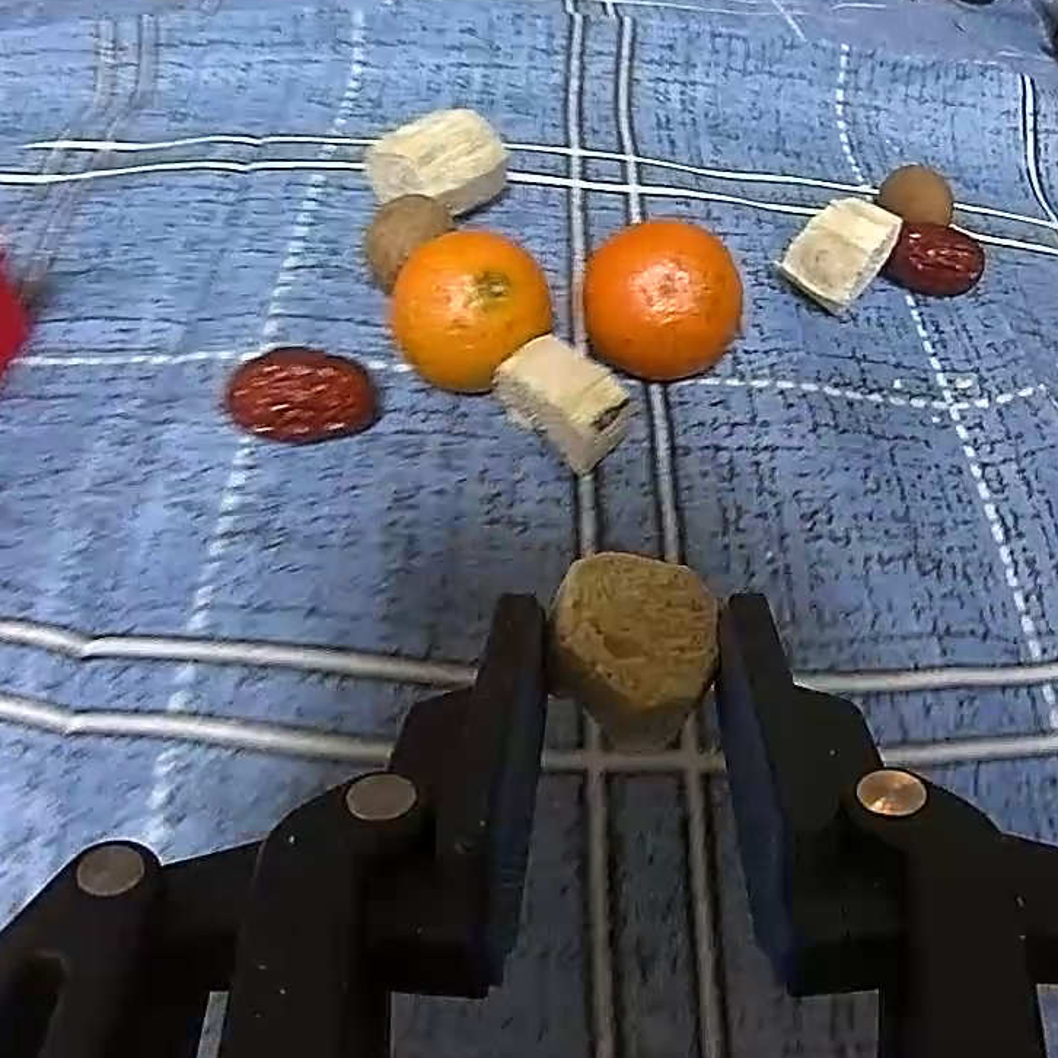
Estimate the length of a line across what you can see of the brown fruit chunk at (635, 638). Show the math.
Physical size: about 2.6 cm
Edge pixels: (635, 554), (635, 746)
Size in pixels = 746 - 554 = 192 px
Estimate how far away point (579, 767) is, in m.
0.137
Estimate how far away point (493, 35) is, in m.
0.267
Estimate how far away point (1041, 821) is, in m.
0.135
